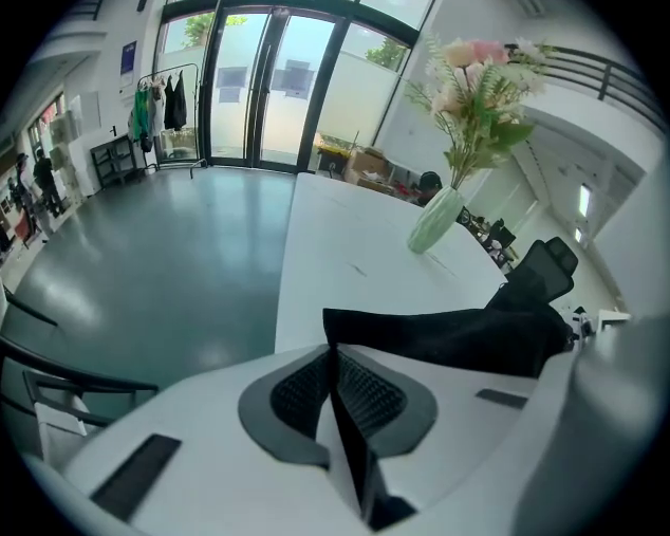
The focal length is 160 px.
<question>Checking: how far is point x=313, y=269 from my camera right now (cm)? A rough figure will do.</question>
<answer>19</answer>
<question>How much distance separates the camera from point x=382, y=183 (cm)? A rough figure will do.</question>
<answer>172</answer>
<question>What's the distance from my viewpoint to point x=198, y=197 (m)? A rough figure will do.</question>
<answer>1.35</answer>
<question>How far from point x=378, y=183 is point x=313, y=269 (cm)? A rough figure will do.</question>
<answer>187</answer>
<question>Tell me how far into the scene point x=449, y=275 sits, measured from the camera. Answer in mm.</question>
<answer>279</answer>
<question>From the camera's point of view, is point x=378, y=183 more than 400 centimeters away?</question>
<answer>no</answer>
